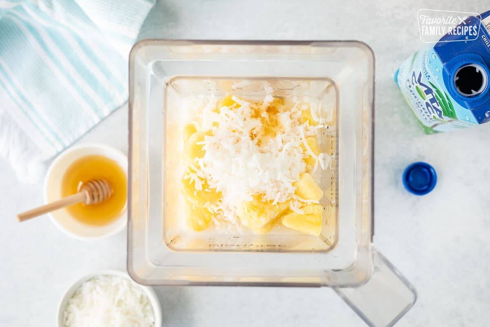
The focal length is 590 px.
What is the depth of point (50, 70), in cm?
58.3
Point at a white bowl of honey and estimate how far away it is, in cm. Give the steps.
Position in the image: (82, 173)
Edge pixels: (86, 144), (91, 240)
Size in the image = sqrt((91 - 86)**2 + (240 - 144)**2) = 96 px
Real size ~ 9.2 cm
Depth = focal length * real size / size in the image = 590 * 9.2 / 96 = 56.5 cm
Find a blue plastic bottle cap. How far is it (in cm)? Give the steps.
Position in the image: (419, 178)
Edge pixels: (403, 181), (436, 175)
Size in the image = sqrt((436 - 403)**2 + (181 - 175)**2) = 34 px
Real size ~ 3.3 cm
Depth = focal length * real size / size in the image = 590 * 3.3 / 34 = 57.3 cm
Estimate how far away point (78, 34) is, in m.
0.578
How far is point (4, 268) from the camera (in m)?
0.599
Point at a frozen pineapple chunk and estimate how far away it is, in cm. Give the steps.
Position in the image: (259, 212)
Edge pixels: (237, 215), (288, 205)
Size in the image = sqrt((288 - 237)**2 + (215 - 205)**2) = 52 px
Real size ~ 4.2 cm
Depth = focal length * real size / size in the image = 590 * 4.2 / 52 = 47.7 cm
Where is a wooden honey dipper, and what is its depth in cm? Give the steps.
Position in the image: (83, 195)
Edge pixels: (17, 218), (110, 186)
Size in the image = sqrt((110 - 17)**2 + (218 - 186)**2) = 98 px
Real size ~ 9.3 cm
Depth = focal length * real size / size in the image = 590 * 9.3 / 98 = 56.0 cm
